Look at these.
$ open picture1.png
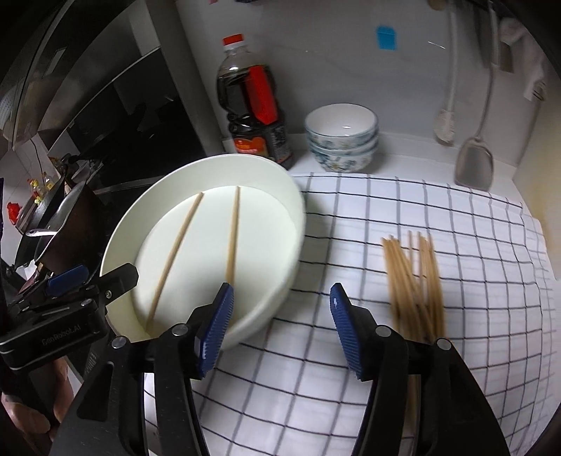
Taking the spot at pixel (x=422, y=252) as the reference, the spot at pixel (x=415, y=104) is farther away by 4.1 centimetres.
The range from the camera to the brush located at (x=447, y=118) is 26.5 centimetres.
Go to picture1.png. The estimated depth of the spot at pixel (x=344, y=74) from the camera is 28.7 centimetres.
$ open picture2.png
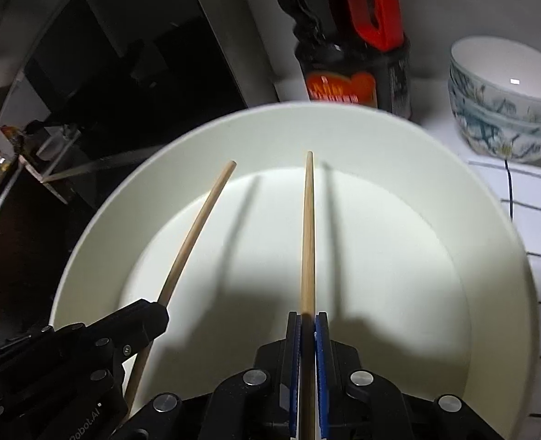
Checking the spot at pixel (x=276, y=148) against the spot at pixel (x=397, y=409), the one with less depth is the spot at pixel (x=397, y=409).
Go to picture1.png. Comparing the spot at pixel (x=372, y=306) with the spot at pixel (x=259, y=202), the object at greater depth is the spot at pixel (x=259, y=202).
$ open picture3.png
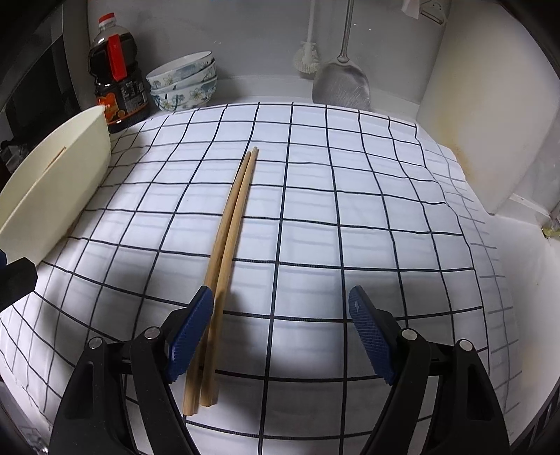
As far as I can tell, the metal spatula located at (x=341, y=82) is 25.2 centimetres from the camera.
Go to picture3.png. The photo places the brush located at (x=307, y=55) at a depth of 27.4 centimetres.
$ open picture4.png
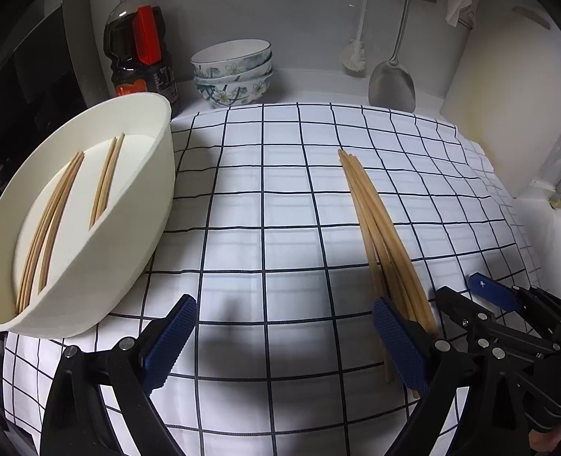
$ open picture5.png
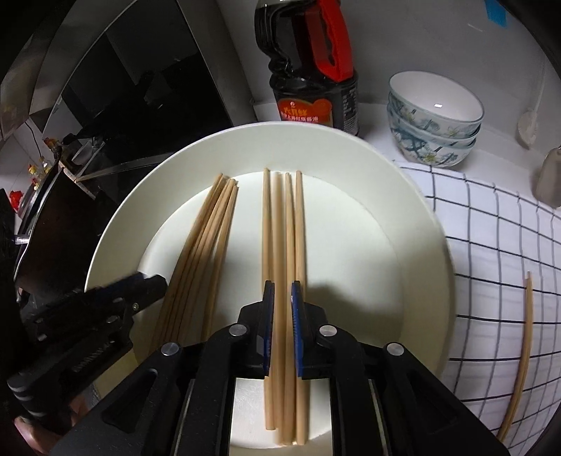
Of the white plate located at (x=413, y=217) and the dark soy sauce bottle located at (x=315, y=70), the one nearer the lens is the white plate.
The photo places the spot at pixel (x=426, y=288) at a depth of 10.6 centimetres.
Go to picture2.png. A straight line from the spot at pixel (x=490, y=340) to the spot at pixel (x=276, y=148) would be 19.9 centimetres long.
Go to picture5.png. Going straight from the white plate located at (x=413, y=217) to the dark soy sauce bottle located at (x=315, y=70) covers 16.9 centimetres.
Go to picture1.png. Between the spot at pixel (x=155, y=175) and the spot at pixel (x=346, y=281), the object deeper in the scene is the spot at pixel (x=155, y=175).
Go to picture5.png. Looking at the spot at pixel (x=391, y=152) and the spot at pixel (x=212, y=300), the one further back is the spot at pixel (x=391, y=152).
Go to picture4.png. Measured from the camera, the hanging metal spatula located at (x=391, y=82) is 27.8 centimetres away.
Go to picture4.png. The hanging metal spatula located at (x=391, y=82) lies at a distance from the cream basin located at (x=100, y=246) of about 40.9 centimetres.
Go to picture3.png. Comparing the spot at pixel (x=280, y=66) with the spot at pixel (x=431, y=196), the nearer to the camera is the spot at pixel (x=431, y=196).
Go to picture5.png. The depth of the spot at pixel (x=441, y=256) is 9.5 centimetres.
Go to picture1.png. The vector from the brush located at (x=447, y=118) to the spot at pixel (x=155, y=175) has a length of 67.5 centimetres.
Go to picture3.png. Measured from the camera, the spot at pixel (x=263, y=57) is 29.3 centimetres away.
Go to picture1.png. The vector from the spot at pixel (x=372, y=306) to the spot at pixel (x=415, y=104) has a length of 36.1 centimetres.
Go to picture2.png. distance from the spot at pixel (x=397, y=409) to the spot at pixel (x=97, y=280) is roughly 23.7 centimetres
